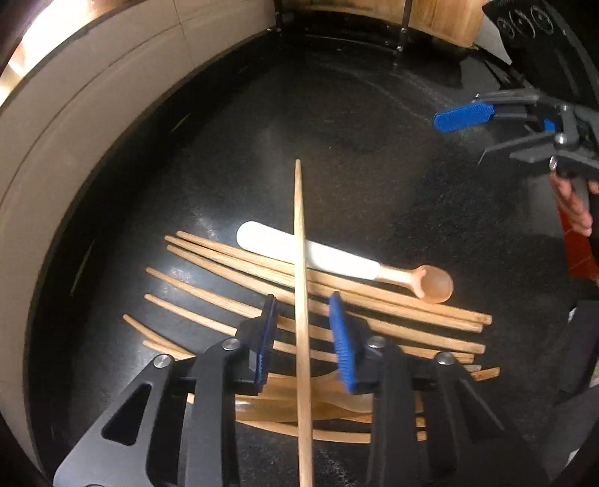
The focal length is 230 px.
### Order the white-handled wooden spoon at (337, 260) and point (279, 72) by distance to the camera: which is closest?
the white-handled wooden spoon at (337, 260)

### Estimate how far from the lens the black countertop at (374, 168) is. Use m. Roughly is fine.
0.18 metres

